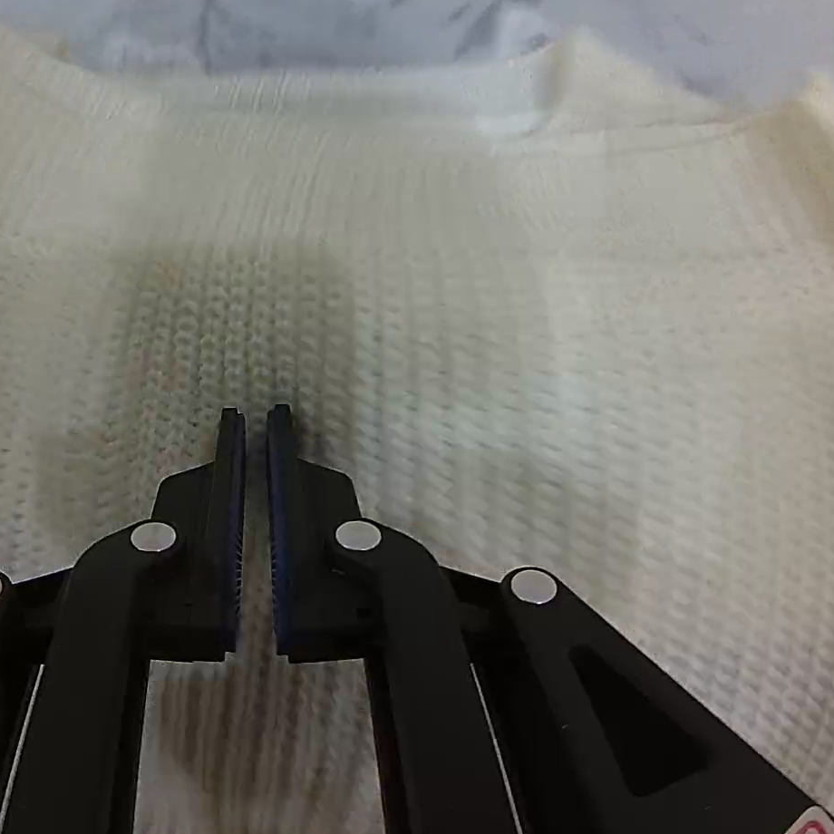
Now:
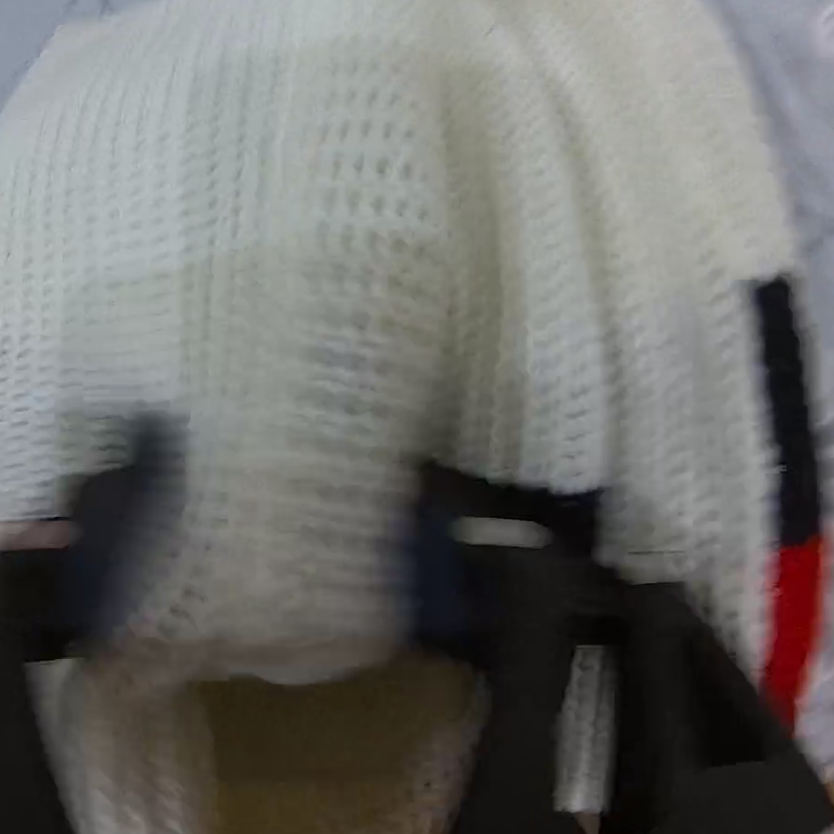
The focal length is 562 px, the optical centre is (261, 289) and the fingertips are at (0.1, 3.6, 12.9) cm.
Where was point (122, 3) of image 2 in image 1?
[250, 22]
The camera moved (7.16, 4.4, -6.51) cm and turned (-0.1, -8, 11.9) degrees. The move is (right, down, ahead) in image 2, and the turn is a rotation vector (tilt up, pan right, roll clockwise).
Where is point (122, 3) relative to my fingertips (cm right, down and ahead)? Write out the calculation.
Match in image 1: (250, 22)
Lens distortion: too large to triangulate
Depth ≈ 27.0 cm
Right of the camera ≈ -7.5 cm
Down from the camera ≈ -15.5 cm
Offset = (right, down, depth) − fingertips = (-7.5, -15.5, 27.0) − (0.1, 3.6, 12.9) = (-7.6, -19.1, 14.1) cm
Would closing now pinch that exact spot? no
